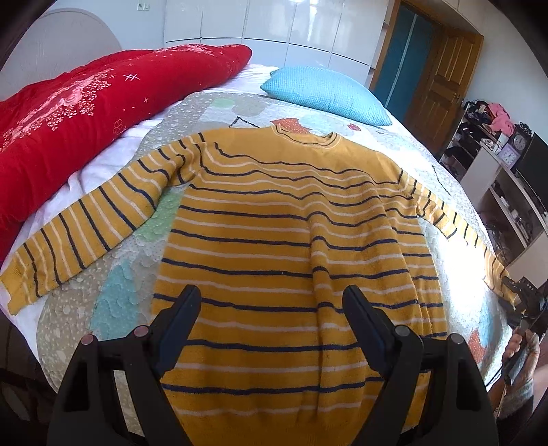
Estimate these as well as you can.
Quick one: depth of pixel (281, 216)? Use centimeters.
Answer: ~26.3 centimeters
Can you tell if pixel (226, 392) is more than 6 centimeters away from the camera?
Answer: Yes
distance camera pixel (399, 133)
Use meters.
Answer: ~0.643 meters
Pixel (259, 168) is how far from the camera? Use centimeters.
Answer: ~31.7 centimeters
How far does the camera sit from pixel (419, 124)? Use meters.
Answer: ~2.124 meters
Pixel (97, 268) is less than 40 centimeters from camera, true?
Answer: Yes
